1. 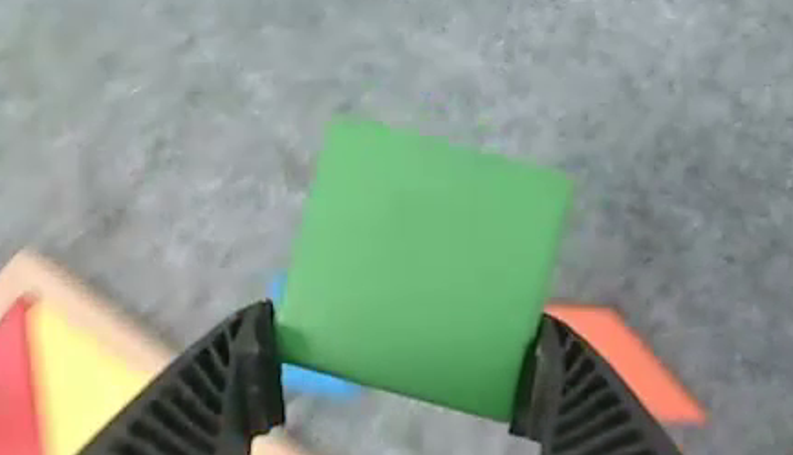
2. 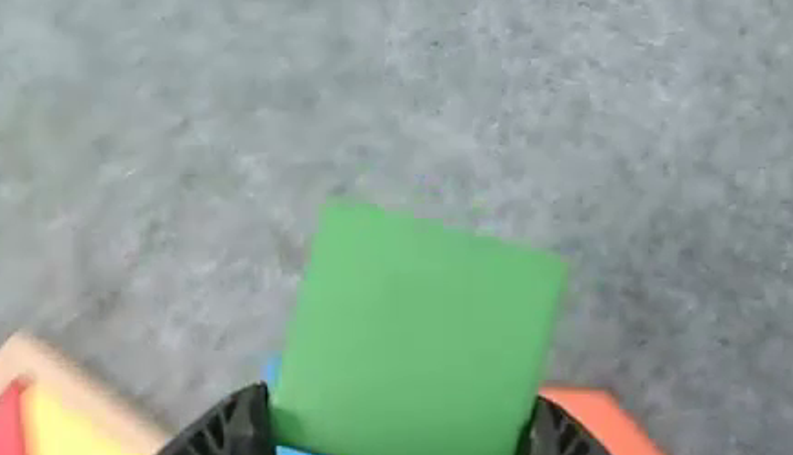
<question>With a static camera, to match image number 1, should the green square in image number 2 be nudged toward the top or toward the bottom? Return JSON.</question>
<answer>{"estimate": "toward the top"}</answer>
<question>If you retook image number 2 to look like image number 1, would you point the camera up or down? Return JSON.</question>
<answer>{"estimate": "down"}</answer>
